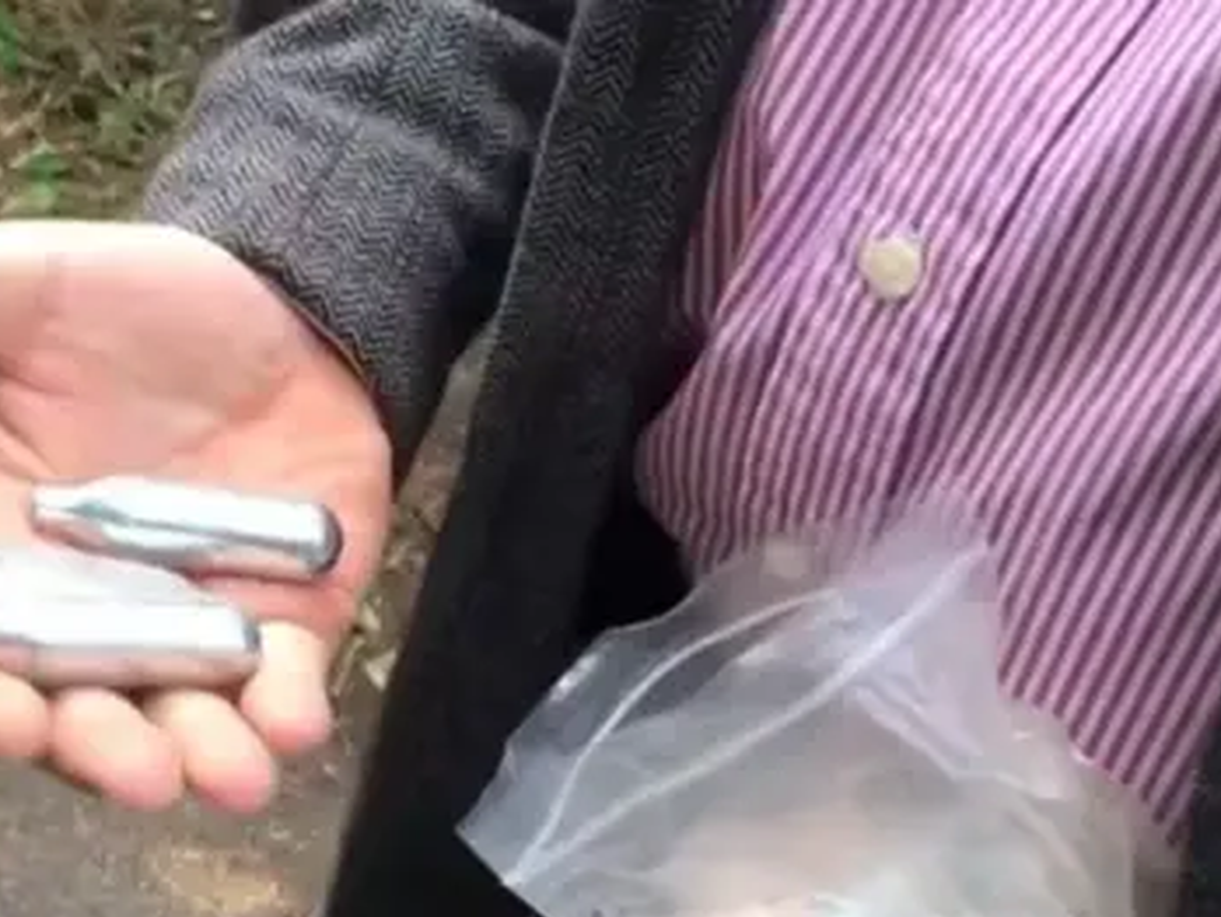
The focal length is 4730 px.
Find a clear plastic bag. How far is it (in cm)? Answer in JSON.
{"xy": [834, 792], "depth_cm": 90.1}
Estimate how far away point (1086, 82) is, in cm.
84.9
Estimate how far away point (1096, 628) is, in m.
0.86
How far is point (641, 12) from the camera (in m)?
0.86
